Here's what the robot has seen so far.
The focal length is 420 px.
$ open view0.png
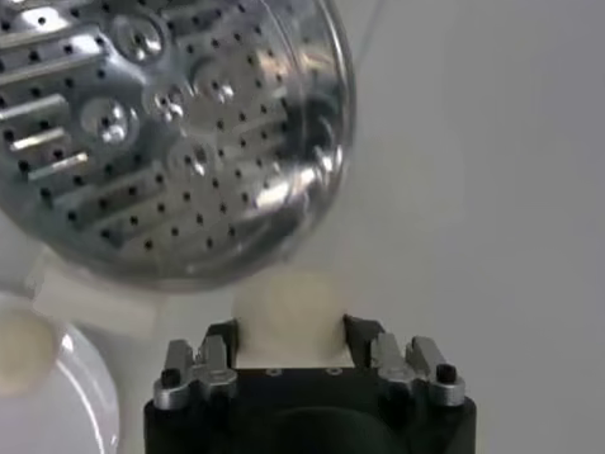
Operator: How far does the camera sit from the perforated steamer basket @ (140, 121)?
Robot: 332 mm
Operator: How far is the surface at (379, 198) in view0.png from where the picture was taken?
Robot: 550 mm
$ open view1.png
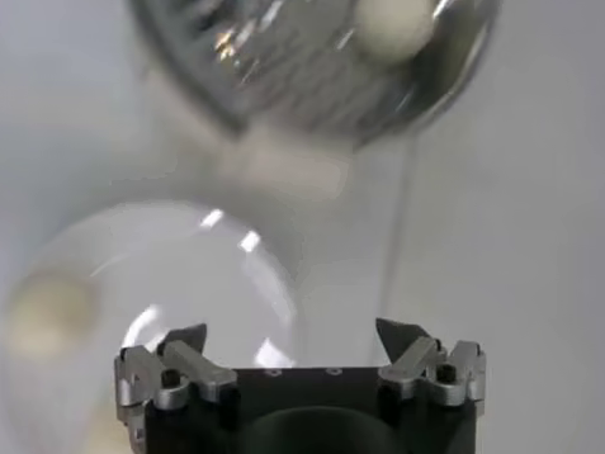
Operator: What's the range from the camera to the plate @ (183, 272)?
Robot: 455 mm
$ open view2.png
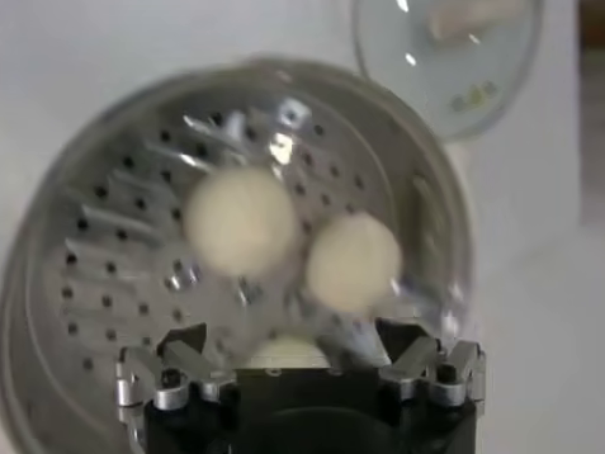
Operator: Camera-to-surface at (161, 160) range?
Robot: 262 mm
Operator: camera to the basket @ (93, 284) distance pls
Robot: 260 mm
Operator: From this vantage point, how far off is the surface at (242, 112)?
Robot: 278 mm
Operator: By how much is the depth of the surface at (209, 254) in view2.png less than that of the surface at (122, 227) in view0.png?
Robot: 69 mm
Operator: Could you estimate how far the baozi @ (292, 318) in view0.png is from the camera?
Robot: 234 mm
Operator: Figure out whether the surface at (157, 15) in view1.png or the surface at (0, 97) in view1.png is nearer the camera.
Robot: the surface at (157, 15) in view1.png
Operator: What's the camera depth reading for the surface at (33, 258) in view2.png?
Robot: 235 mm
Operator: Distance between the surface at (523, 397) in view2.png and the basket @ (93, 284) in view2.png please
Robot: 450 mm
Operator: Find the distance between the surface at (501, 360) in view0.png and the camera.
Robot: 669 mm
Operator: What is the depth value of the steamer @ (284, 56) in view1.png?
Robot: 351 mm
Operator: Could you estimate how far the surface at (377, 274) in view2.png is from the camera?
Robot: 307 mm
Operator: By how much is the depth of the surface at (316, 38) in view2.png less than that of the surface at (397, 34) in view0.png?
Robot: 130 mm
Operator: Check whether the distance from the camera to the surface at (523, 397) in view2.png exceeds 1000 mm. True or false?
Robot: false
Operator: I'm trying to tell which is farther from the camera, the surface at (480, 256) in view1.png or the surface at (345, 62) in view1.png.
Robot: the surface at (480, 256) in view1.png
